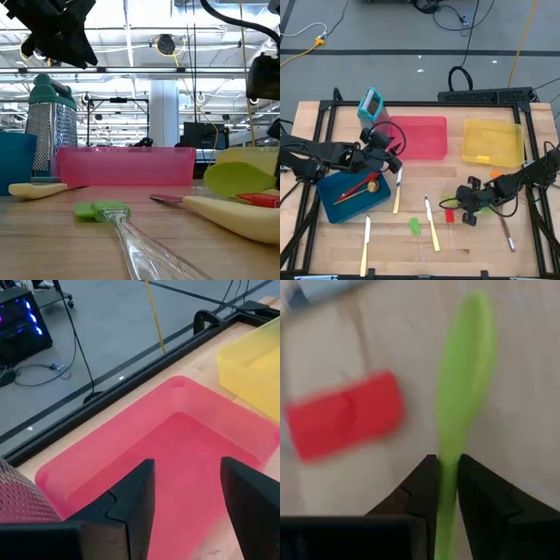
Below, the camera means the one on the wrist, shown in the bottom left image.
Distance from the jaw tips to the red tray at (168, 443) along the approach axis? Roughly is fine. 26 cm
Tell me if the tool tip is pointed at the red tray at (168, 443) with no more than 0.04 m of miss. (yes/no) No
